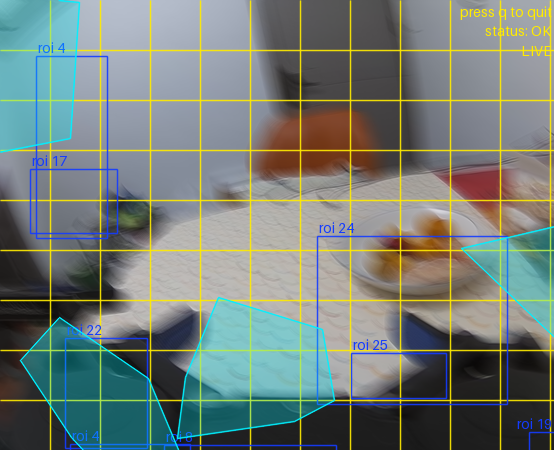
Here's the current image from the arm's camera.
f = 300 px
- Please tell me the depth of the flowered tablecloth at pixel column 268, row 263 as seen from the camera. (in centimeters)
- About 46.9 cm
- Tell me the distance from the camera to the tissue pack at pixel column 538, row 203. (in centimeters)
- About 34.3 cm
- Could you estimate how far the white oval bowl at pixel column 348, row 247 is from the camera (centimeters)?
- About 40.6 cm
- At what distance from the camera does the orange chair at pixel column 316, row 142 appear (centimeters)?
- About 112.1 cm
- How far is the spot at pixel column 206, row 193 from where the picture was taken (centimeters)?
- About 190.1 cm
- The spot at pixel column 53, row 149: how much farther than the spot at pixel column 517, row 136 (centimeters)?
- About 109.9 cm
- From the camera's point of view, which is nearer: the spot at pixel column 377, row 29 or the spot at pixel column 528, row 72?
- The spot at pixel column 528, row 72
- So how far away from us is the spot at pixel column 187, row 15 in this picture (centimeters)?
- About 154.0 cm
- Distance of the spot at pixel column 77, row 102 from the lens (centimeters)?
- About 175.8 cm
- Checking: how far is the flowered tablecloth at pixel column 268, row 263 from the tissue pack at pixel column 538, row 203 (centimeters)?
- About 45.6 cm
